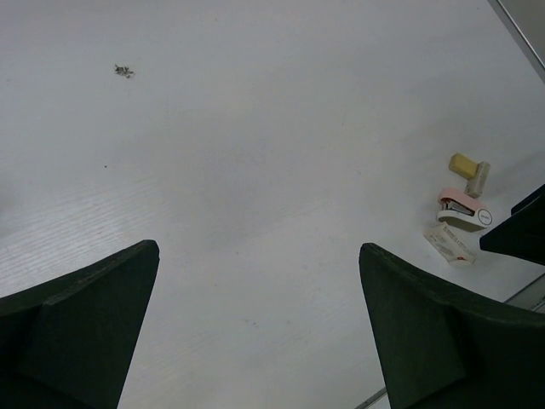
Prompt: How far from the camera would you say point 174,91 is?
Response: roughly 0.383 m

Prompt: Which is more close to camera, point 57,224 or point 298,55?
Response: point 57,224

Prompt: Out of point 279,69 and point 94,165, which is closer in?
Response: point 94,165

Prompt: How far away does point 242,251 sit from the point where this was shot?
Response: roughly 0.350 m

